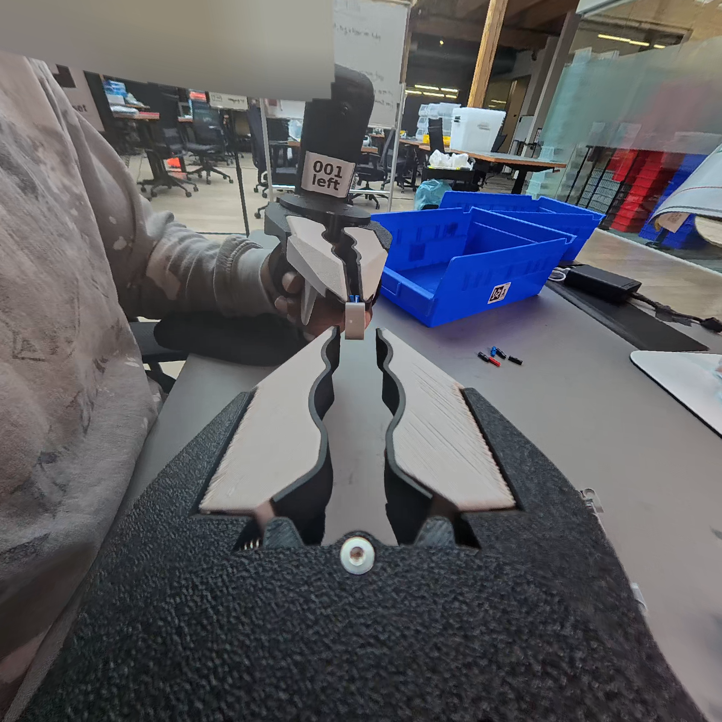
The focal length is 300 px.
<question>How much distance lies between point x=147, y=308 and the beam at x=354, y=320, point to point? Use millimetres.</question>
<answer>337 mm.</answer>
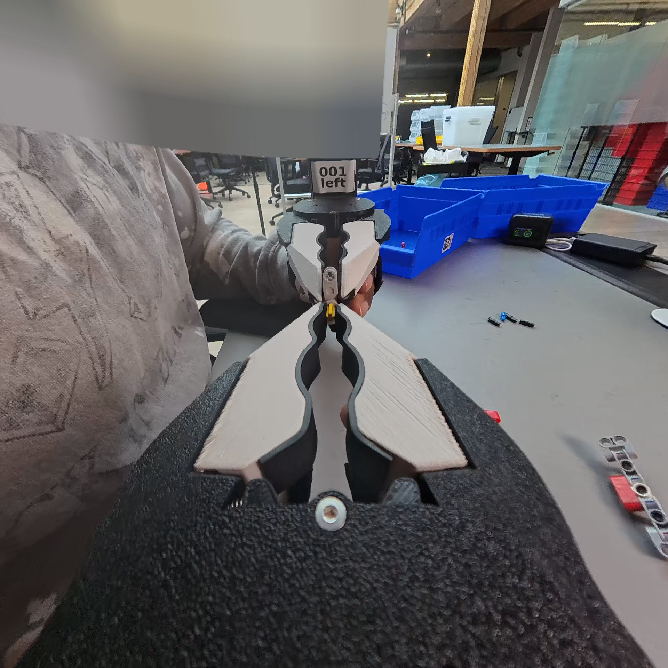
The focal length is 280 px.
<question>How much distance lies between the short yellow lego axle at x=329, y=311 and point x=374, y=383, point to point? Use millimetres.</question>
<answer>55 mm.</answer>
